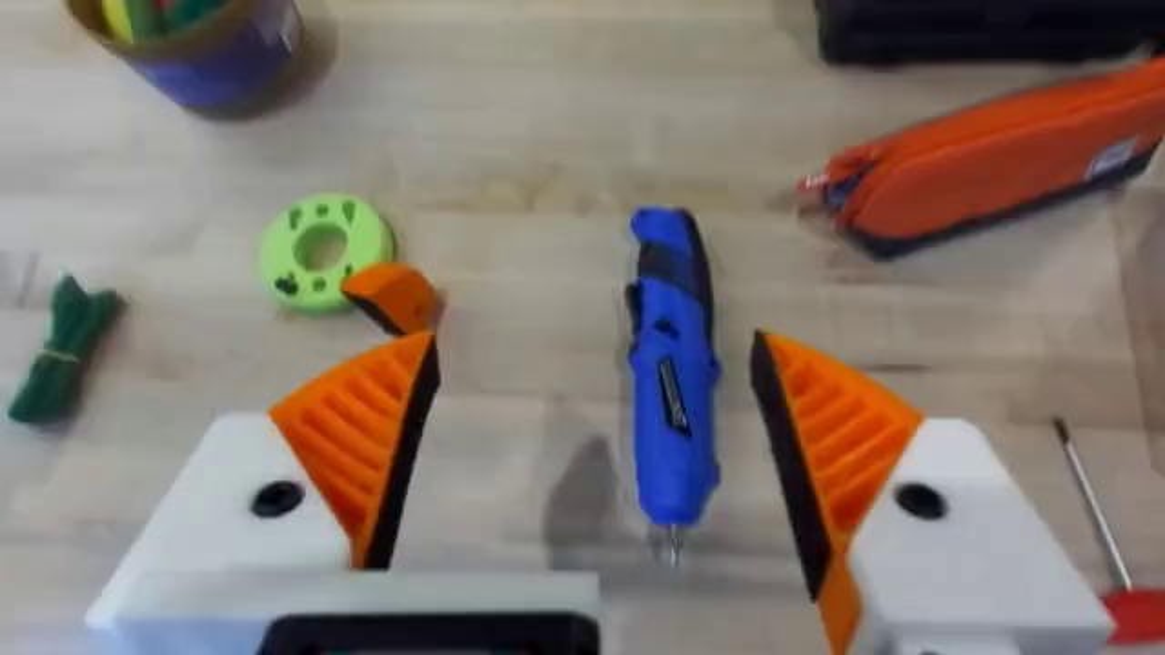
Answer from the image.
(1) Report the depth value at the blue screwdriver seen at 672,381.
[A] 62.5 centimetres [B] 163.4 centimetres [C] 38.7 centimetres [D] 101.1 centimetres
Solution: [C] 38.7 centimetres
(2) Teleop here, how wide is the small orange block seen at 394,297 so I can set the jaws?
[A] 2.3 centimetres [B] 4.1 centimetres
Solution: [B] 4.1 centimetres
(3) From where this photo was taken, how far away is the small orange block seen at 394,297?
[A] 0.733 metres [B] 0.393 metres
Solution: [B] 0.393 metres
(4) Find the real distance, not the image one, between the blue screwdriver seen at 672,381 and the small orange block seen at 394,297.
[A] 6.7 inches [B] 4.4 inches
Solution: [A] 6.7 inches
